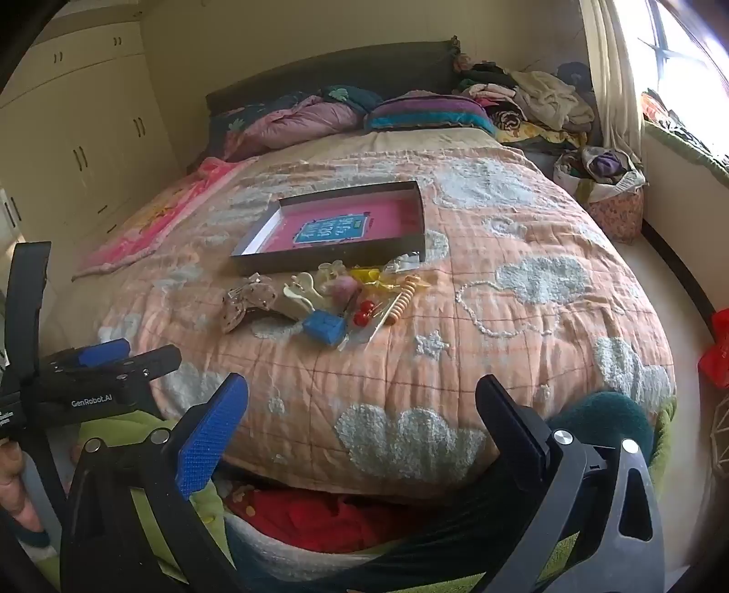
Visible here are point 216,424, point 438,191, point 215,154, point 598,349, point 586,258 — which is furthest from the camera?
point 215,154

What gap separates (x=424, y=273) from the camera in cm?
36.4

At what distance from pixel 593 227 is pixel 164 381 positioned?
75.9 centimetres

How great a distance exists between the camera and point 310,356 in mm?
304

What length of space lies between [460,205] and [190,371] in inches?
20.83

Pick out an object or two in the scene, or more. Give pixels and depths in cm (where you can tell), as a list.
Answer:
- laundry basket (611, 201)
- shallow dark tray (334, 229): 48.2 cm
- blue box (325, 326): 30.2 cm
- silver clip (248, 304): 32.2 cm

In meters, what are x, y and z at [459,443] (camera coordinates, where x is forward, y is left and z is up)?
(0.228, -0.091, -0.136)

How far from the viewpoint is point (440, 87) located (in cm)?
159.0

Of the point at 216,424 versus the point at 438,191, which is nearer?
the point at 216,424

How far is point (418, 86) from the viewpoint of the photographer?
161.8 centimetres

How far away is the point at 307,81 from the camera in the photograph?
1700 millimetres

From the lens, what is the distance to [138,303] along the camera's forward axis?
0.444 m

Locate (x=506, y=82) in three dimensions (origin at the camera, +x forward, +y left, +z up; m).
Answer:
(1.241, -0.952, 1.424)

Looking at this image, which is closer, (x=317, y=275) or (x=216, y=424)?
(x=216, y=424)

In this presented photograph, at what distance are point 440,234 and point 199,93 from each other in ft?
9.559

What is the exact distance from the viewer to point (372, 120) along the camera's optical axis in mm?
1176

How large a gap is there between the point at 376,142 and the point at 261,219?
756 millimetres

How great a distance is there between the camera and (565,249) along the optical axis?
347 millimetres
